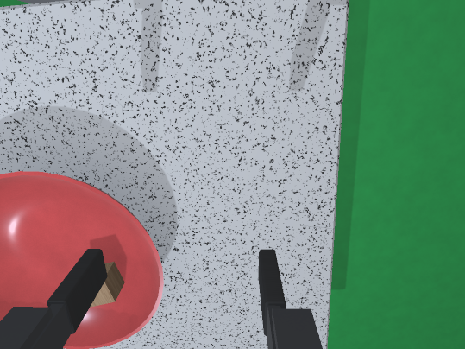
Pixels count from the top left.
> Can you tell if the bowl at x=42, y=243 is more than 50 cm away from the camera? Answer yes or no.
no
